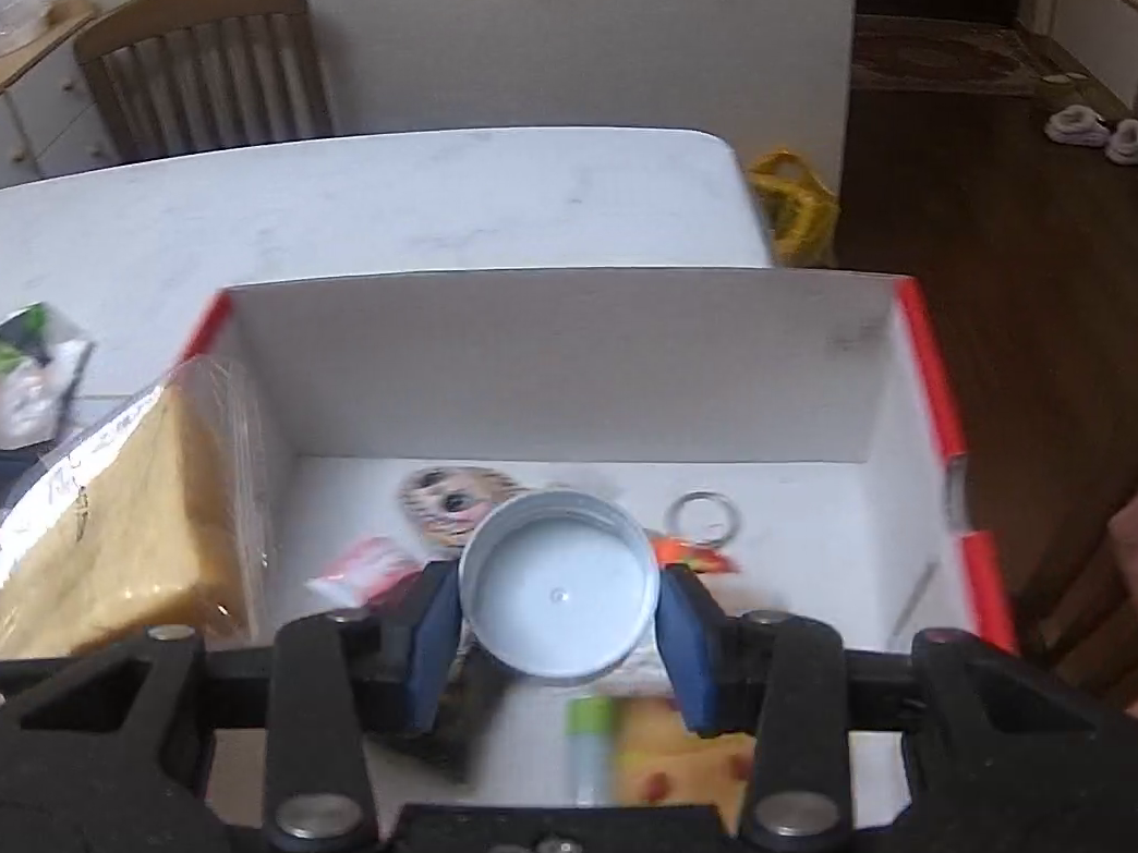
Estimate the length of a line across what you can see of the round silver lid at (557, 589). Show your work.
Physical span: about 3.6 cm
Opposite edges: (514, 672), (604, 500)
Span in the image = sqrt((604 - 514)^2 + (672 - 500)^2) = 194 px
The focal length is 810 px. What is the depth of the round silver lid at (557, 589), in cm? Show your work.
Depth = focal length * physical span / span in the image = 810 * 3.6 / 194 = 15.0 cm
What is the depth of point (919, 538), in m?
0.247
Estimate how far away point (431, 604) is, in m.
0.119
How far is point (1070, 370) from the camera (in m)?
1.342
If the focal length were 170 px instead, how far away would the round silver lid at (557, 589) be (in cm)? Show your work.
Depth = focal length * physical span / span in the image = 170 * 3.6 / 194 = 3.2 cm
